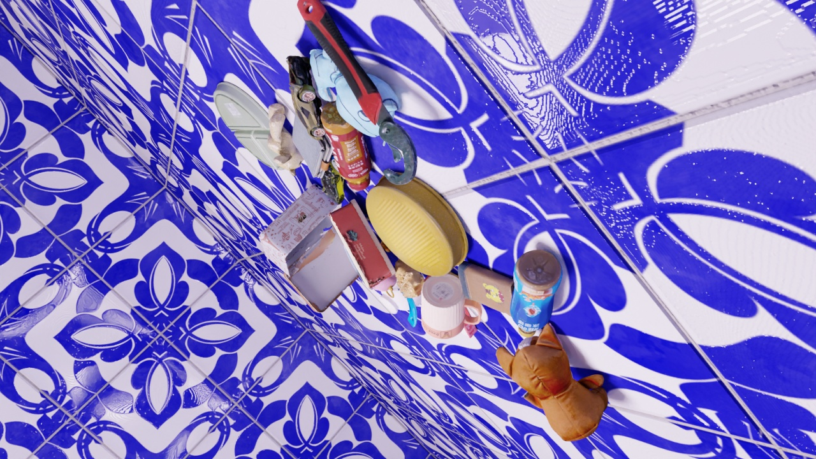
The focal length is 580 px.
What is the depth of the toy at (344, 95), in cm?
80.4
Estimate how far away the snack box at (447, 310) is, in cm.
121.0
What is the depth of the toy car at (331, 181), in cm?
113.4
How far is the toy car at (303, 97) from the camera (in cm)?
89.9
